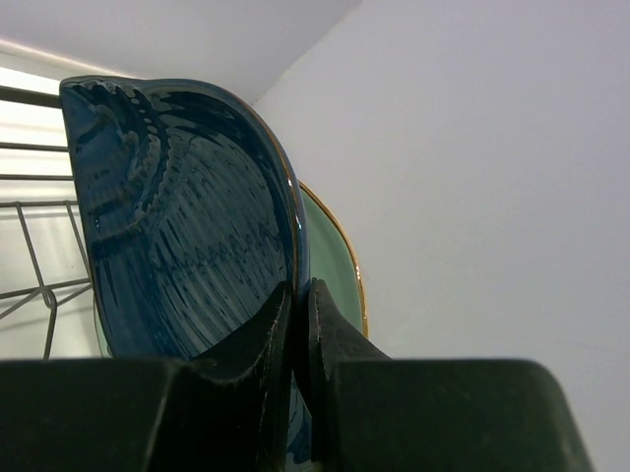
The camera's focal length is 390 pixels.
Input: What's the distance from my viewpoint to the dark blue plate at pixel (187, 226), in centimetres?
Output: ~17.1 cm
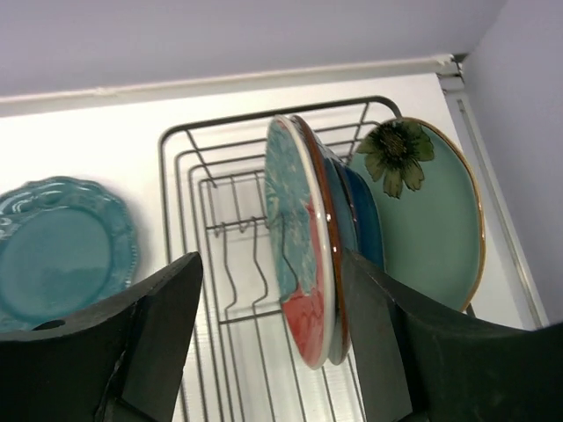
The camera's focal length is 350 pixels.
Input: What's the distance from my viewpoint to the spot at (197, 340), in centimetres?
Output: ~38.5 cm
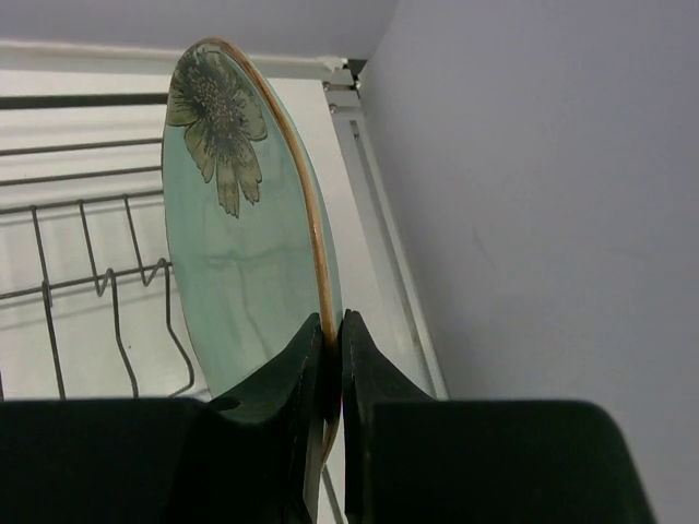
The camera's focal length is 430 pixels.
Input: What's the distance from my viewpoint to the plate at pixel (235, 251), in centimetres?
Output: ~20.4 cm
